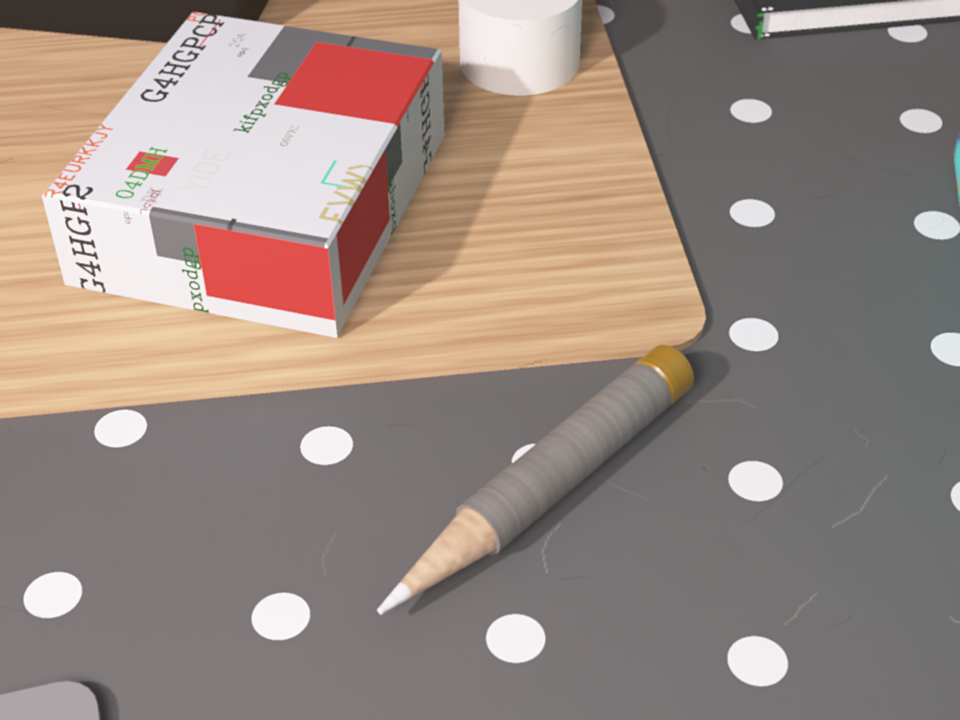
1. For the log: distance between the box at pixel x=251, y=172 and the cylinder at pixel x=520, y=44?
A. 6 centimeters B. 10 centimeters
B.
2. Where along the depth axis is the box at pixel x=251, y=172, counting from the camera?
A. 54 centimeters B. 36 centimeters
B.
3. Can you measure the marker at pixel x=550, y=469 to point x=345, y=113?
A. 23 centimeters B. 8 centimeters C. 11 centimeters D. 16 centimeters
C.
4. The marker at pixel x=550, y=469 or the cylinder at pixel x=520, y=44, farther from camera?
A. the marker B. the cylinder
B.
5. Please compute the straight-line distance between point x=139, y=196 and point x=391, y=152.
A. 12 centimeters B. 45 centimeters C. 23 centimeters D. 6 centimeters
D.
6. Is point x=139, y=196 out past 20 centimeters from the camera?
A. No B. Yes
B.
